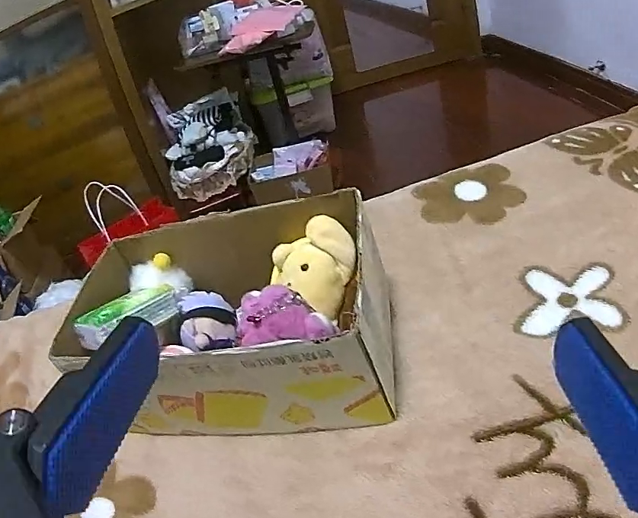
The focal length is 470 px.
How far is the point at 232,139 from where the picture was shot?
134.5 cm

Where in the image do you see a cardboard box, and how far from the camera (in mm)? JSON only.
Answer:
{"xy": [276, 397], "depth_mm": 302}

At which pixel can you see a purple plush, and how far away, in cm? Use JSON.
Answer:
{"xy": [276, 317], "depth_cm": 27.1}

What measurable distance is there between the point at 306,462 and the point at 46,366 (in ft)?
1.084

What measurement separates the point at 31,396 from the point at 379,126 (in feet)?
5.100

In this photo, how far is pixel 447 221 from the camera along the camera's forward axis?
463 millimetres

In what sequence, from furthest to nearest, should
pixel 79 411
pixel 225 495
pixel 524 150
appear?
pixel 524 150 → pixel 225 495 → pixel 79 411

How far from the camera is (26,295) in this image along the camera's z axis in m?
1.054

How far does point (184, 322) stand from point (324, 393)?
5.53 inches

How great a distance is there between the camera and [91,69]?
47.98 inches

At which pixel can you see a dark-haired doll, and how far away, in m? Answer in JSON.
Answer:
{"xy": [207, 328], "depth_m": 0.372}

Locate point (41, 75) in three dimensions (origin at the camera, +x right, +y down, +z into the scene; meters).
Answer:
(-0.879, -0.526, 1.198)

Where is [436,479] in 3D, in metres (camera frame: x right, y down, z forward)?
(0.073, 0.147, 0.278)

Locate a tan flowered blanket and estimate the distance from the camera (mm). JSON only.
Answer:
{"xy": [512, 366], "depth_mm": 319}

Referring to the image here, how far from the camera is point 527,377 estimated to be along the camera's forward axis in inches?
12.14

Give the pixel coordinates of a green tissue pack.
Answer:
(124,308)

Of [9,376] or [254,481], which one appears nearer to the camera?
[254,481]

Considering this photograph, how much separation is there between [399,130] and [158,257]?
1420 mm

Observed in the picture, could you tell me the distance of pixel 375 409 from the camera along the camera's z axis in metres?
0.308

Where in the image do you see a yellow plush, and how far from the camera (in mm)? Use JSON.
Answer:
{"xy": [318, 263], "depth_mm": 359}

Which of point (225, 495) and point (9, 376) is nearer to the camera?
point (225, 495)

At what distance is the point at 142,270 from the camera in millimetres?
407

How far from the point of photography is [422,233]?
0.459 metres
